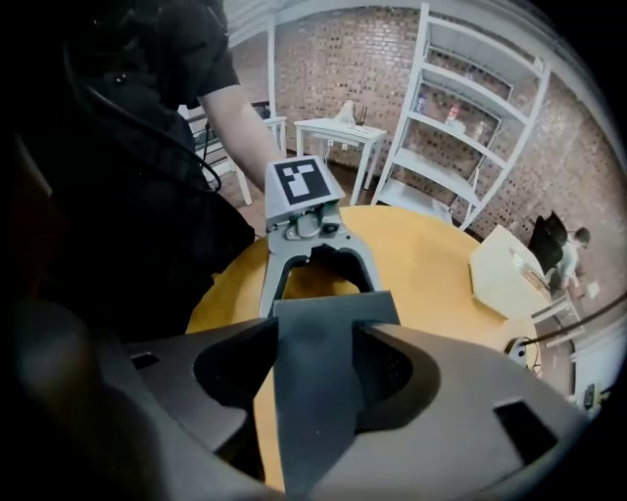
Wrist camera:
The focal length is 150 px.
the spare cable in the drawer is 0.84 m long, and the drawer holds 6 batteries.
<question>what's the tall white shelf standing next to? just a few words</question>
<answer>a brick wall</answer>
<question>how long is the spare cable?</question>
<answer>the spare cable is 0.84 m long.</answer>
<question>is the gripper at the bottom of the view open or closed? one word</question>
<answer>closed</answer>
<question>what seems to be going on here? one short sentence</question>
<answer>someone seems to be holding a gripper device with a square marker over a round table, facing the camera's own gripper.</answer>
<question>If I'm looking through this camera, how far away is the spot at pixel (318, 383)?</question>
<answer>Roughly 8 cm.</answer>
